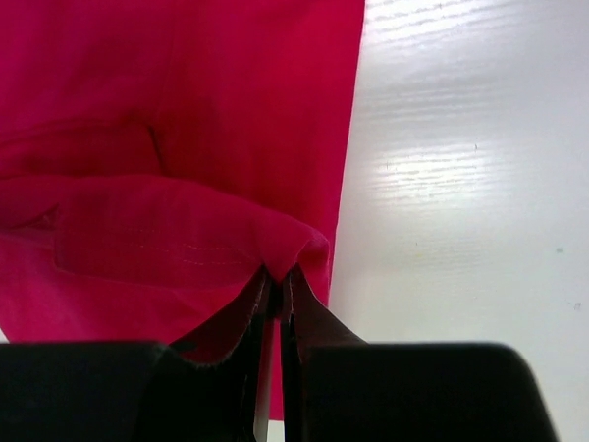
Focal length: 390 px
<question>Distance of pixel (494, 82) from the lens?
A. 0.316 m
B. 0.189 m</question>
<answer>B</answer>
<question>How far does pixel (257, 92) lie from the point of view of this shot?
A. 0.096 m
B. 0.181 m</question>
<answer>B</answer>
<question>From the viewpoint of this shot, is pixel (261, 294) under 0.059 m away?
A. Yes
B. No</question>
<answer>B</answer>
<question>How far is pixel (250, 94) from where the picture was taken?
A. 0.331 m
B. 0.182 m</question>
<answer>B</answer>
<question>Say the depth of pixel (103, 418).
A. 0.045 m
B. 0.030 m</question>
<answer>B</answer>
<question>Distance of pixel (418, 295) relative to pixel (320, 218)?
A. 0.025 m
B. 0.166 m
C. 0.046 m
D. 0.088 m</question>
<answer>D</answer>
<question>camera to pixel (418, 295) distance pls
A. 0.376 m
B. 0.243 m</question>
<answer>B</answer>
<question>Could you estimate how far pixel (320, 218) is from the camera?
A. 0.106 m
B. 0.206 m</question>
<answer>B</answer>
